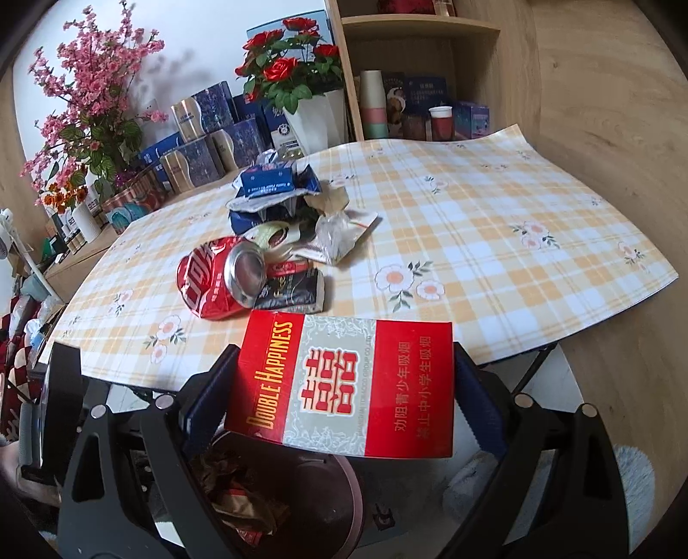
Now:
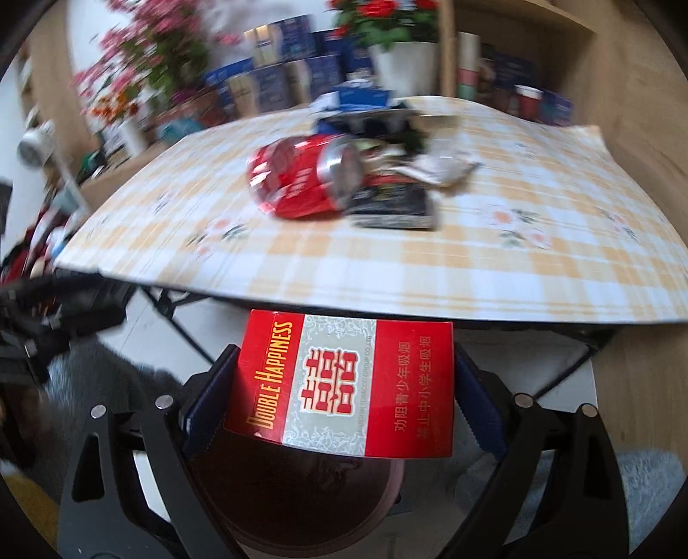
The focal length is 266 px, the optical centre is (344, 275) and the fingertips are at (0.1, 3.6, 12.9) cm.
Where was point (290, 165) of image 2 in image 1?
[208, 270]
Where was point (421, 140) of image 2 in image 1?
[318, 215]
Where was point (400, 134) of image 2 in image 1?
[300, 212]
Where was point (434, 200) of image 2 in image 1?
[329, 277]
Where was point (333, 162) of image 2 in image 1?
[233, 273]
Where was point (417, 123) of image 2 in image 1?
[311, 202]
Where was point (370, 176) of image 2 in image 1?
[276, 264]
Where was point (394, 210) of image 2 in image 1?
[289, 302]
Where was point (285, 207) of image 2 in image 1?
[208, 312]
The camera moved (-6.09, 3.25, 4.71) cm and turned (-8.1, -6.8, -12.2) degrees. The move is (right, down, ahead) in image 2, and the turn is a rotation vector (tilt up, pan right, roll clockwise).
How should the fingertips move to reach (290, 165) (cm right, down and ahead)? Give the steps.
Match in image 1: (208, 270)
Lens distortion: too large to triangulate
Depth by eye ≈ 23.3 cm
Right of the camera ≈ -5.2 cm
Down from the camera ≈ -10.4 cm
From the fingertips = (right, down, depth) − fingertips = (-5.2, -10.4, 23.3) − (0.1, 3.6, 12.9) = (-5.3, -14.0, 10.4) cm
Between the fingers? no
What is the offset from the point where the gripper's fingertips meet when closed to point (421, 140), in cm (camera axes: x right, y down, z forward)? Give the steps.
Match in image 1: (318, 215)
Lens distortion: too large to triangulate
Depth by eye ≈ 26.4 cm
Right of the camera ≈ 8.7 cm
Down from the camera ≈ -15.2 cm
From the fingertips = (right, down, depth) − fingertips = (8.7, -15.2, 26.4) − (0.1, 3.6, 12.9) = (8.6, -18.8, 13.5) cm
Between the fingers? no
